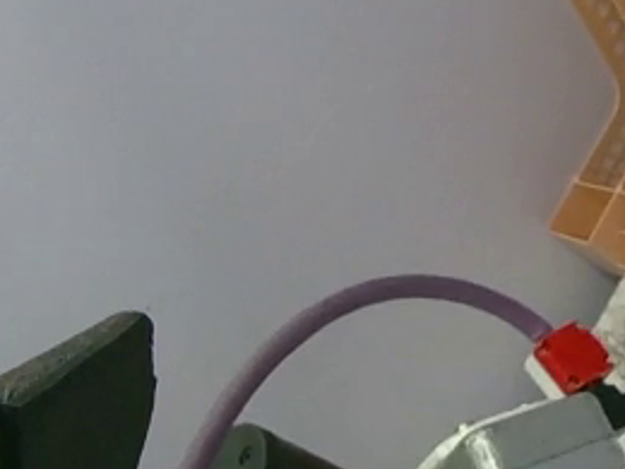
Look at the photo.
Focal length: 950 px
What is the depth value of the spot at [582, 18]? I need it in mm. ~964 mm.
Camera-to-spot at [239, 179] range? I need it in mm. ~898 mm.
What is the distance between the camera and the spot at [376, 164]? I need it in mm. ~933 mm.
